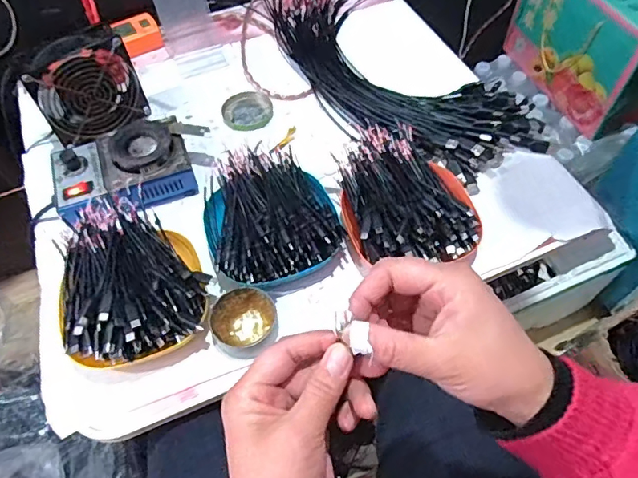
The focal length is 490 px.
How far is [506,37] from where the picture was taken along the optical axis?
1094 millimetres

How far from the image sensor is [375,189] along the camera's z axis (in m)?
0.51

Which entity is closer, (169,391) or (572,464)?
(572,464)

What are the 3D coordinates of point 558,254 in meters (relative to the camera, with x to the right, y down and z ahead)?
(0.502, 0.033, 1.025)

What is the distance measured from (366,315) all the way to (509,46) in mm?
1019

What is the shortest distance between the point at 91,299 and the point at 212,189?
0.17 meters

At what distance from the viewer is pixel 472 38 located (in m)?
1.05

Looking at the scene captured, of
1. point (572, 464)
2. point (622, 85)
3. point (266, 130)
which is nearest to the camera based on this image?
point (572, 464)

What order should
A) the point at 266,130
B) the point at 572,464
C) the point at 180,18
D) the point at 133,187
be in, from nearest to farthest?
the point at 572,464, the point at 133,187, the point at 266,130, the point at 180,18

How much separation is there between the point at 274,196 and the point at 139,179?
0.512 feet

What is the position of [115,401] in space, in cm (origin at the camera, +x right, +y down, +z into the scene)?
(-18.6, 14.8, 45.3)

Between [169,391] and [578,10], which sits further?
[578,10]

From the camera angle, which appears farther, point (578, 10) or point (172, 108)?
point (578, 10)

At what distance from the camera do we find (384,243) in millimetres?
476

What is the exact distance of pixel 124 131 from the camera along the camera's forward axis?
22.17 inches

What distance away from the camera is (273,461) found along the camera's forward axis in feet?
0.86

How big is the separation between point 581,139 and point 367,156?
67.2 centimetres

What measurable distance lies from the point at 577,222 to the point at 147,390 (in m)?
0.48

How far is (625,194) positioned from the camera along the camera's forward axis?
813 millimetres

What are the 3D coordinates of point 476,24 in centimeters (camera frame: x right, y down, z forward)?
(32.7, -44.7, 101.9)

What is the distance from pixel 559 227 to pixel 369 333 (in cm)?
35.7

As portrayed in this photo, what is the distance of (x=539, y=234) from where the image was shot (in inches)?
21.15

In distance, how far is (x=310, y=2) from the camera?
772mm
